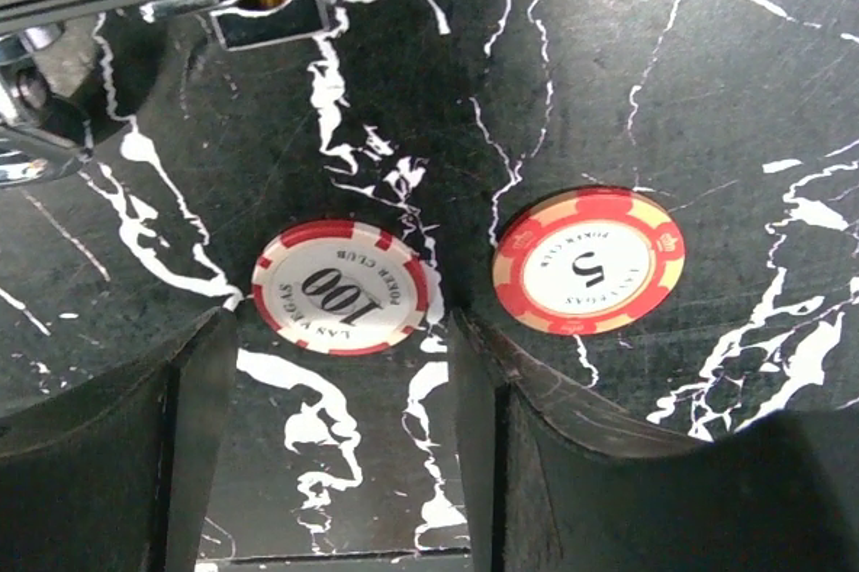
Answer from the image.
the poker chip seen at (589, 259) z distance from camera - 13.4cm
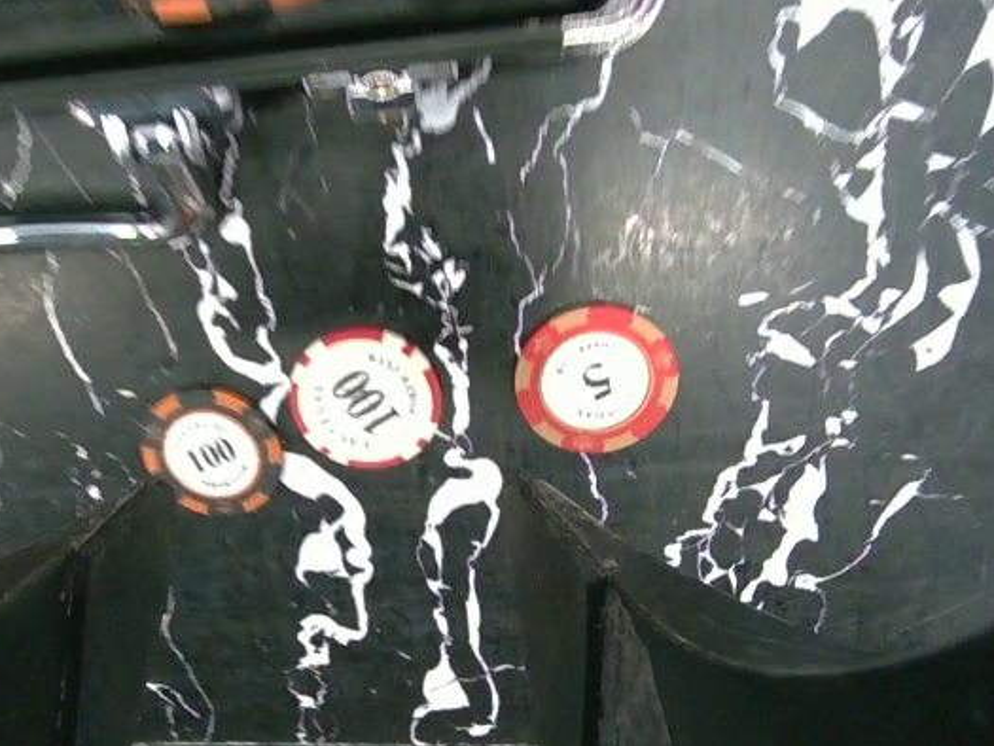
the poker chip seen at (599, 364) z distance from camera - 20.2cm
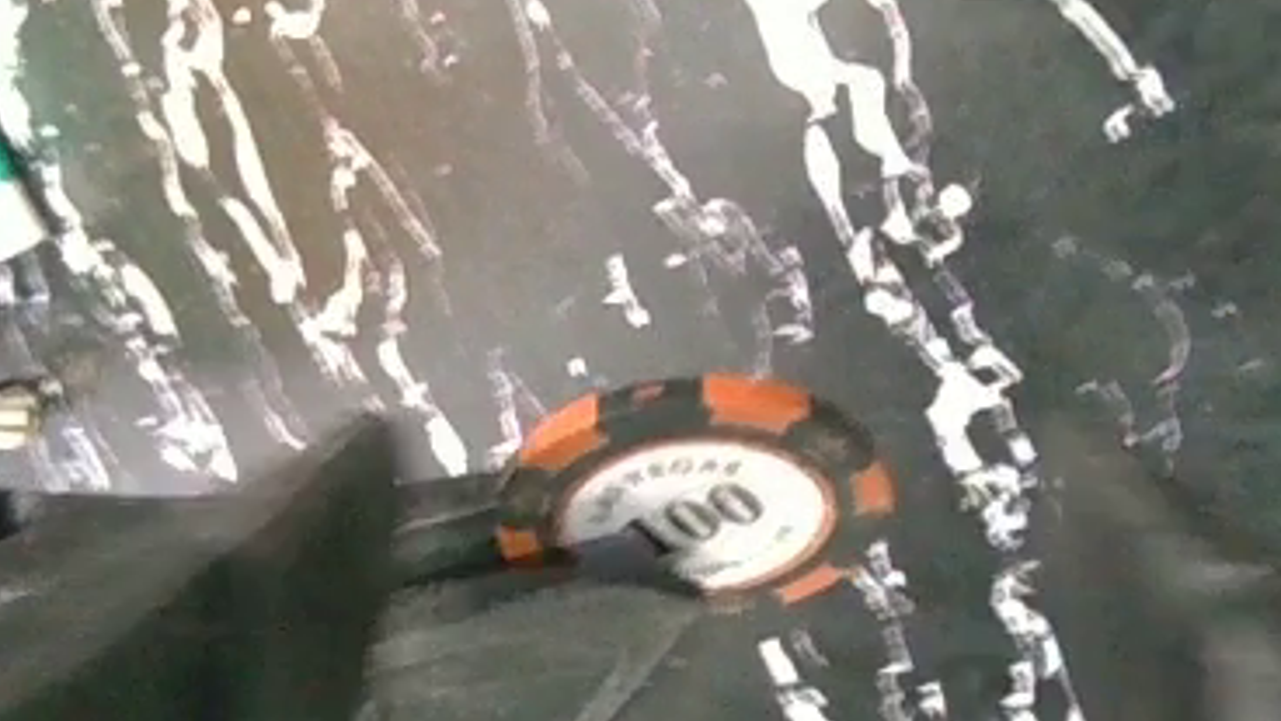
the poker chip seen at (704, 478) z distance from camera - 14.7cm
